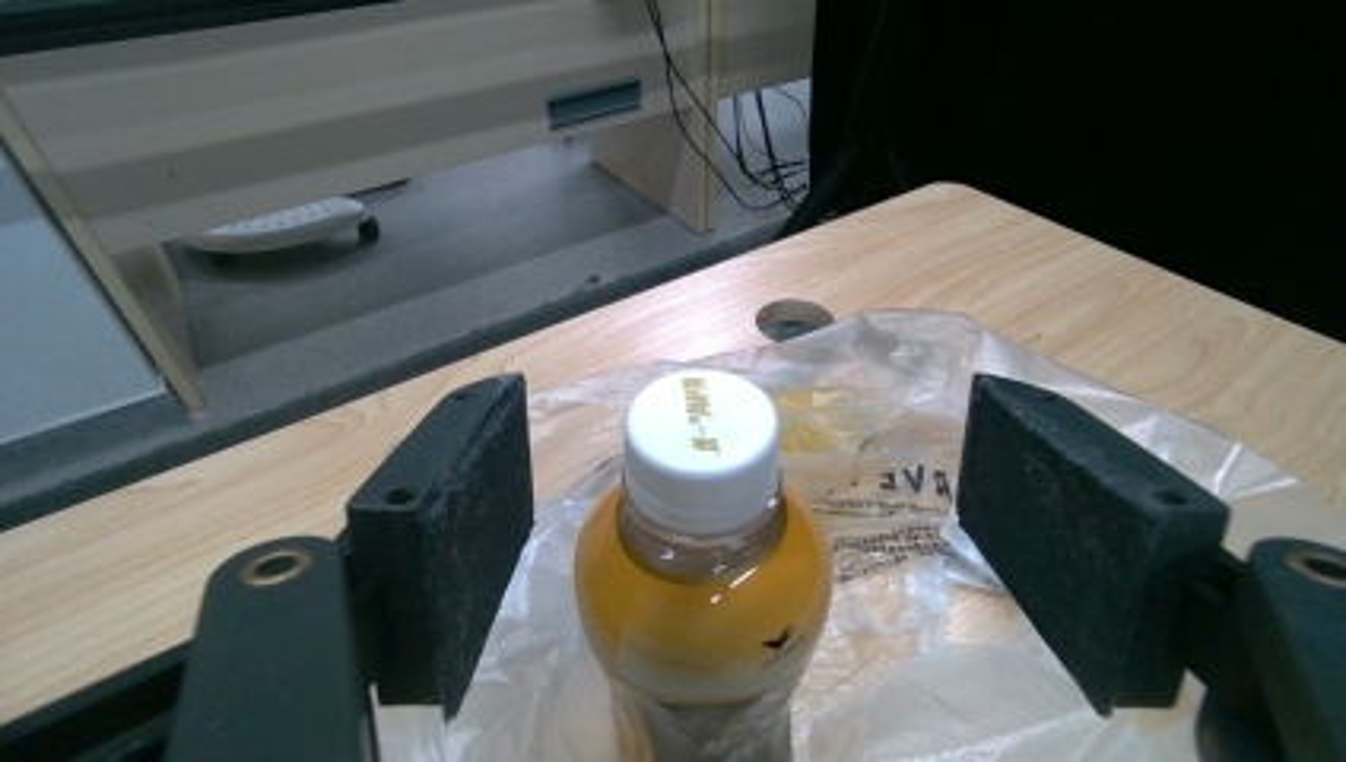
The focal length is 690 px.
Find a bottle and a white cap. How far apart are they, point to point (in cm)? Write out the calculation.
Bottle: pixel (703, 604), depth ≈ 13.5 cm
White cap: pixel (703, 439), depth ≈ 12.6 cm
Gap across the image ≈ 3.3 cm
Depth gap = 13.5 − 12.6 = 0.9 cm
Distance = √(gap across the image² + depth gap²) = √(3.3² + 0.9²) = 3.4 cm
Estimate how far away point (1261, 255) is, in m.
1.08
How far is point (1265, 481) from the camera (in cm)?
23.2
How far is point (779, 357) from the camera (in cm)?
28.7
